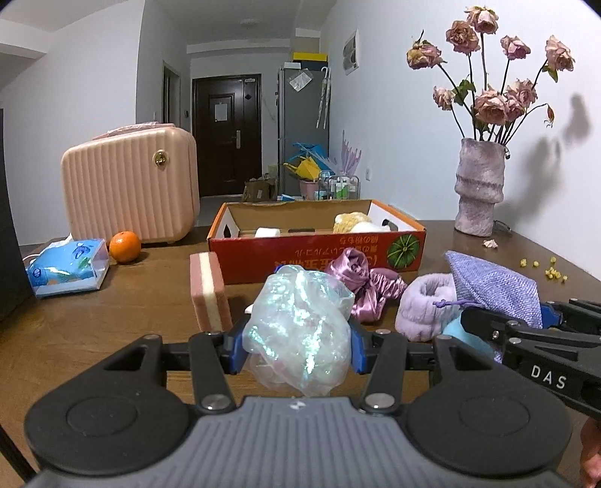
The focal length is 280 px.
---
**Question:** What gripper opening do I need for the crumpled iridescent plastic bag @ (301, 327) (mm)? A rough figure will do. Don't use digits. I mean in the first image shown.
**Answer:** Forty-four millimetres.

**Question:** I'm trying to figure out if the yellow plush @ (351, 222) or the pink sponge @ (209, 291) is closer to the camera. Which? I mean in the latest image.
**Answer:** The pink sponge.

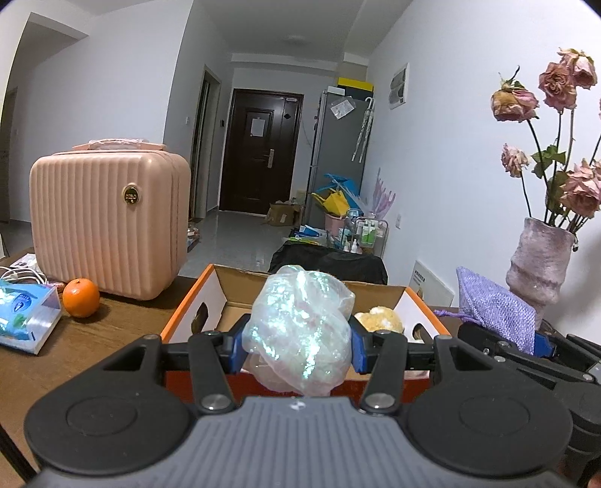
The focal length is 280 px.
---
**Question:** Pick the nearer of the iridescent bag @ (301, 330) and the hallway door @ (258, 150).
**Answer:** The iridescent bag.

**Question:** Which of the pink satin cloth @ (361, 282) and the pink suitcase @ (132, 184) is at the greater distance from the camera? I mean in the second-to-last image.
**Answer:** The pink suitcase.

